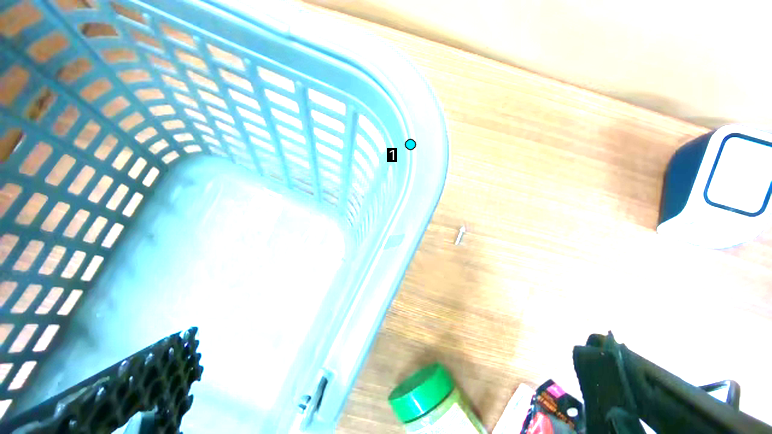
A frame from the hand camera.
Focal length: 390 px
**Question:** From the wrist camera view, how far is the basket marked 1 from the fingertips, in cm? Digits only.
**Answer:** 11.8

